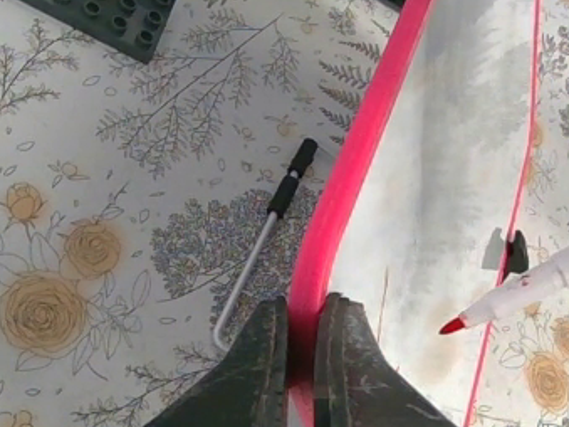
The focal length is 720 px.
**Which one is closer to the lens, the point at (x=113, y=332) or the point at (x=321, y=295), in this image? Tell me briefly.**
Closer: the point at (x=321, y=295)

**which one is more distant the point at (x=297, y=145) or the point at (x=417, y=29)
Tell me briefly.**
the point at (x=297, y=145)

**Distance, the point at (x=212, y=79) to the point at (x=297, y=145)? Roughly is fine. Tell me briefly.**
7cm

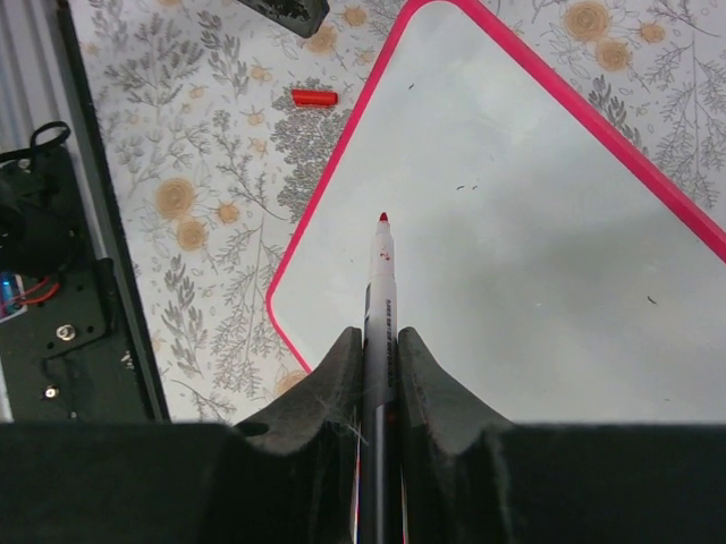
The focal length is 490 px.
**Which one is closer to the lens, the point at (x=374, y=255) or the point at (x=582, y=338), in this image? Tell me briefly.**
Closer: the point at (x=374, y=255)

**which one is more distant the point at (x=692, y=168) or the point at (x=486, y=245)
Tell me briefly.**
the point at (x=692, y=168)

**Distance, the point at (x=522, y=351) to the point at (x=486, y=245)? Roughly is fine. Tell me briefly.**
6cm

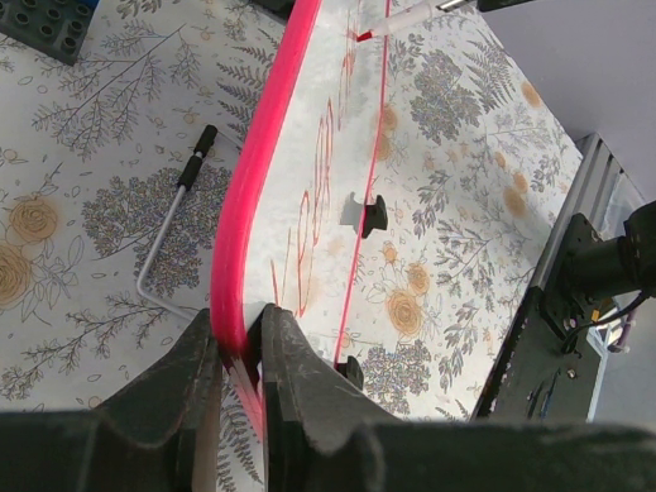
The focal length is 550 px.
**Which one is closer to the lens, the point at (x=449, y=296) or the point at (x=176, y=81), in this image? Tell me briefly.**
Closer: the point at (x=176, y=81)

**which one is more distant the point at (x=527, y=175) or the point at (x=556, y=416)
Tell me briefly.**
the point at (x=527, y=175)

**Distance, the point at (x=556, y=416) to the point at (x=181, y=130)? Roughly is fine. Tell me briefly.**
45cm

